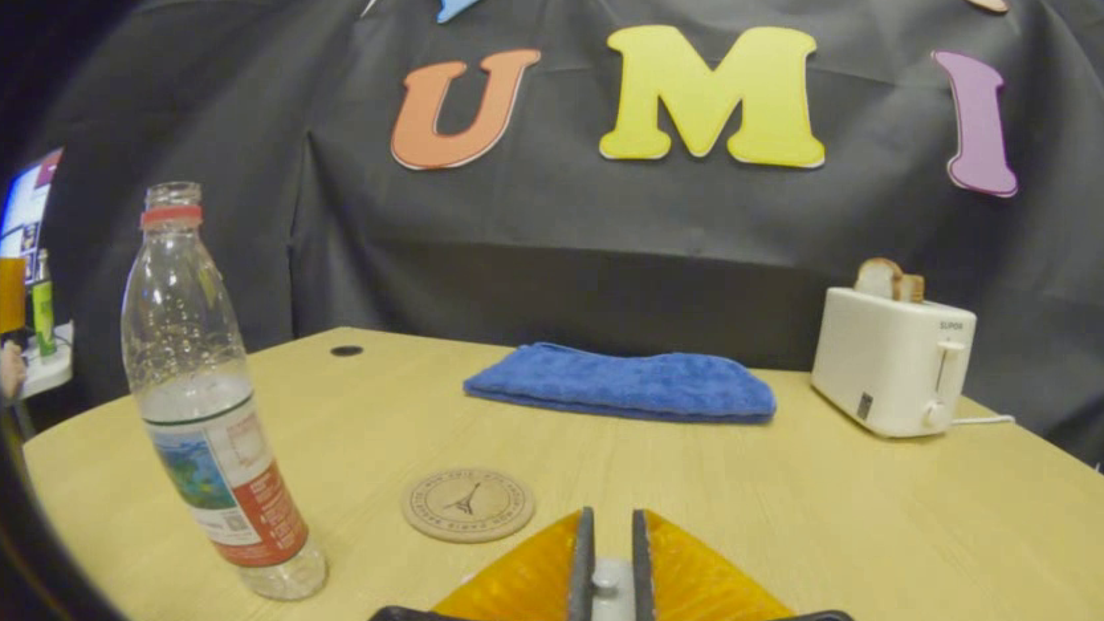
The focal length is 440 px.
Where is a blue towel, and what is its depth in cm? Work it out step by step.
Position in the image: (680, 386)
Edge pixels: (481, 372), (772, 393)
Span in the image = √((772 - 481)² + (393 - 372)²) = 292 px
Real span ≈ 35.9 cm
Depth = focal length × real span / span in the image = 440 × 35.9 / 292 = 54.1 cm
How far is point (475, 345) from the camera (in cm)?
75.7
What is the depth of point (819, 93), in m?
0.51
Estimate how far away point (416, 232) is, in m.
0.71
